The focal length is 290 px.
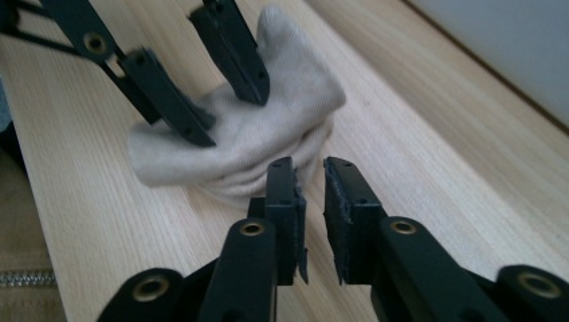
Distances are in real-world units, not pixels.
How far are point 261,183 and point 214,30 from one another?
5.6 centimetres

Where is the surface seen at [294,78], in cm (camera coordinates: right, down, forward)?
(0.4, -2.9, 10.4)

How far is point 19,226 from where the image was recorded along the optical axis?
0.154 m

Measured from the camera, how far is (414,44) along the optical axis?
15.7cm

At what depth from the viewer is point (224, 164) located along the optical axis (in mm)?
106

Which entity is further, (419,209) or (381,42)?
(381,42)

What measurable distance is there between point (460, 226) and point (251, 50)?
0.356 ft

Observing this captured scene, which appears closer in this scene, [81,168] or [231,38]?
[231,38]

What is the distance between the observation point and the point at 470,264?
0.371ft

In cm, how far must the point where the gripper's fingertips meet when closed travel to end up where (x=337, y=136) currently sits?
3.6

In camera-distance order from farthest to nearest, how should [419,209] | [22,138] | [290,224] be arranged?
[22,138], [419,209], [290,224]

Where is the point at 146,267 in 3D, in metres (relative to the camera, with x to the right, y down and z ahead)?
(-0.057, 0.044, 0.121)

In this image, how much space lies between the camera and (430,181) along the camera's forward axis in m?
0.127

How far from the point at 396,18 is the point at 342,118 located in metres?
0.074

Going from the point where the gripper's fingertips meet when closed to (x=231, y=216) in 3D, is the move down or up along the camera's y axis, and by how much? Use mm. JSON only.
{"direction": "down", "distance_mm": 18}

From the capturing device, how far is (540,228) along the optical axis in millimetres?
116

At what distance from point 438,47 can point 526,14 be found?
0.042 m

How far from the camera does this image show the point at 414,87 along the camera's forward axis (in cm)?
14.7

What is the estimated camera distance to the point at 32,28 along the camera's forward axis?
17.9cm

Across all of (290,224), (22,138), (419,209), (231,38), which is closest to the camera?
(290,224)

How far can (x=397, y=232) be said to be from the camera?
0.203 ft

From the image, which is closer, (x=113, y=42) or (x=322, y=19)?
(x=113, y=42)

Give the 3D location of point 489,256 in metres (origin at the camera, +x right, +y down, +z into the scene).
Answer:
(0.081, 0.038, 0.114)

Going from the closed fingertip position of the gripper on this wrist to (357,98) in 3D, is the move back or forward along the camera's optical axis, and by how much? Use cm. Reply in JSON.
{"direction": "forward", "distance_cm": 3.4}

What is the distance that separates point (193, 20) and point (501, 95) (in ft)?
0.475

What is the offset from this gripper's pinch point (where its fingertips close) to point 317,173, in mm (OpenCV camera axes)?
(5, -1, 12)

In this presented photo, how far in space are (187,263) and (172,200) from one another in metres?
0.029
